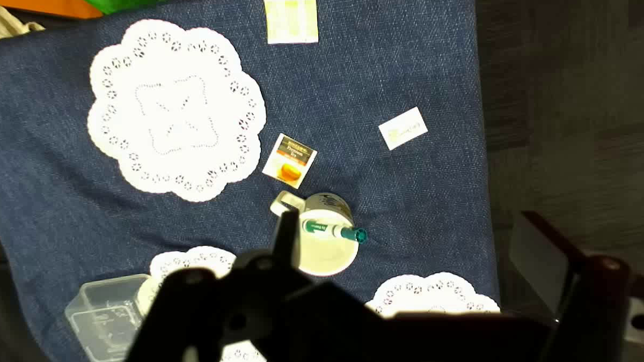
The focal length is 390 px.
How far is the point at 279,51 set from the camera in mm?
520

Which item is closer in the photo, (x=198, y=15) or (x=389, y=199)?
(x=198, y=15)

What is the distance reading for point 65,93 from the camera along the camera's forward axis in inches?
22.11

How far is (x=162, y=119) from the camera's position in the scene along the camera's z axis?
0.565m

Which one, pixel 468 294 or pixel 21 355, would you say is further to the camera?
pixel 21 355

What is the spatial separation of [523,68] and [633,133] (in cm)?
45.8

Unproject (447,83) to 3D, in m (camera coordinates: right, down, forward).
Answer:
(0.166, -0.129, 0.519)

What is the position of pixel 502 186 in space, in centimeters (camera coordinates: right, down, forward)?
(65.9, 2.2, 142.4)

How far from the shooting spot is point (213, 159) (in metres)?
0.581

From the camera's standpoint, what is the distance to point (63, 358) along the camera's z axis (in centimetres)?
74.9

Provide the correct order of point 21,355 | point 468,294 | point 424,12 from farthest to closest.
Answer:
point 21,355 > point 468,294 > point 424,12

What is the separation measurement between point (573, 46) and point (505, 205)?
1.879 feet

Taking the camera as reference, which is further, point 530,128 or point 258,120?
point 530,128

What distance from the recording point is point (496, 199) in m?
1.444

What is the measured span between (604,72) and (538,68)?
0.213m

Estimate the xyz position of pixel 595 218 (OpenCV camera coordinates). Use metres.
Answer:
(1.015, 0.138, 1.442)

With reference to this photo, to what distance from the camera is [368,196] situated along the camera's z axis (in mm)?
583

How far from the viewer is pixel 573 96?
4.256 ft

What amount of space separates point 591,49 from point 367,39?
1.116 meters

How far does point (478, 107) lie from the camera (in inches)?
20.77

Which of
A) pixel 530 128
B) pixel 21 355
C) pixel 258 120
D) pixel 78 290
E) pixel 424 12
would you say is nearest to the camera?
pixel 424 12

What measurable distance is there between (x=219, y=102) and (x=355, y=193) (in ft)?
0.761

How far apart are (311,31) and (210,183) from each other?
265 millimetres
